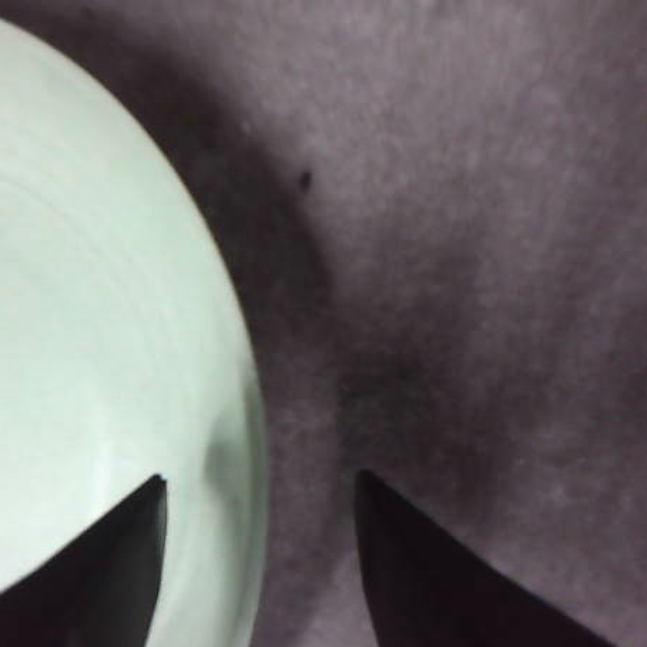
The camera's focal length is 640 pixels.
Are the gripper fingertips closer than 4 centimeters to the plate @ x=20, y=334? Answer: No.
